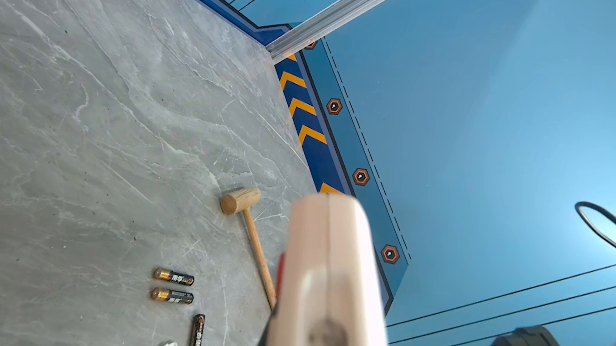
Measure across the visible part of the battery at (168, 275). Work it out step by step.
Actual size ≈ 4.2 cm
Edge pixels: (153, 272), (193, 280)
Size in pixels = sqrt((193 - 153)^2 + (280 - 272)^2) = 41 px
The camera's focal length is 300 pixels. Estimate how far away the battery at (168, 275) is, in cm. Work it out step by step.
Distance = focal length * actual size / size in pixels = 300 * 4.2 / 41 = 30.7 cm
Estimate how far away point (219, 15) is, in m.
0.699
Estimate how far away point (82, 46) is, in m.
0.321
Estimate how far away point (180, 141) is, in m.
0.401
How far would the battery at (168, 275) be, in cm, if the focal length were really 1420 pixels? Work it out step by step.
Distance = focal length * actual size / size in pixels = 1420 * 4.2 / 41 = 145.5 cm
